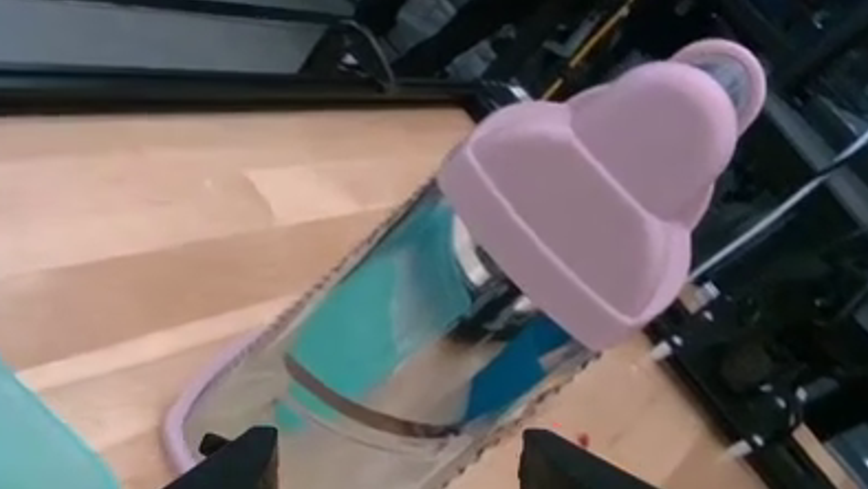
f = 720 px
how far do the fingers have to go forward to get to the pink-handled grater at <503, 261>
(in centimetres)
about 10.8 cm
